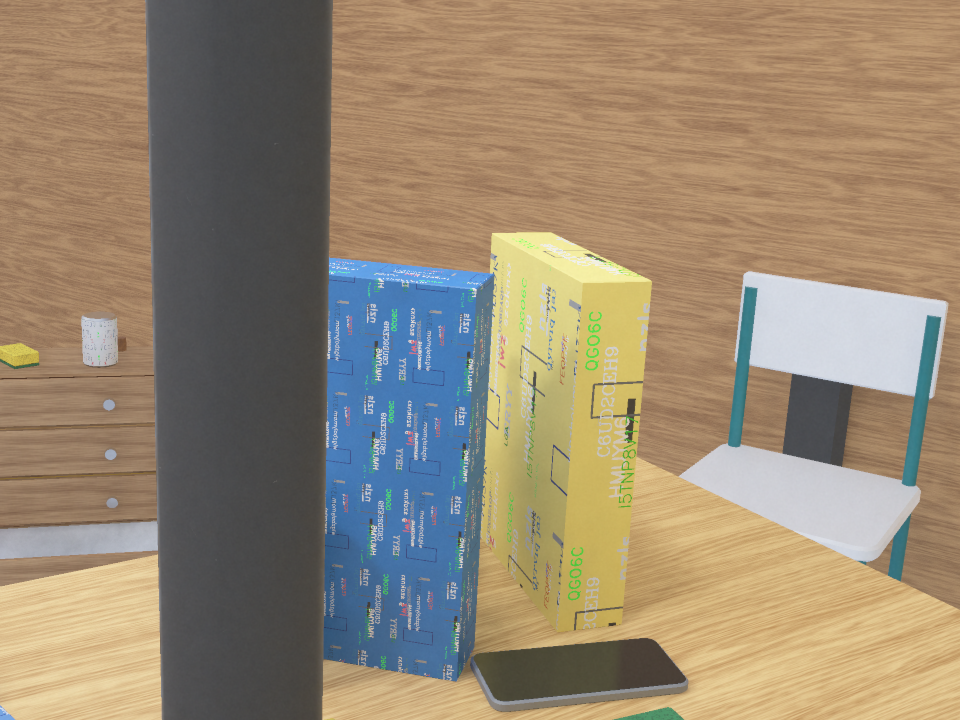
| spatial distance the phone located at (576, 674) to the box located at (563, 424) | 18 centimeters |
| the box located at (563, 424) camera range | 94 centimeters |
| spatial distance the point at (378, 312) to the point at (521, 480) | 26 centimeters |
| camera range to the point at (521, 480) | 103 centimeters |
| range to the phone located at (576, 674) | 90 centimeters |
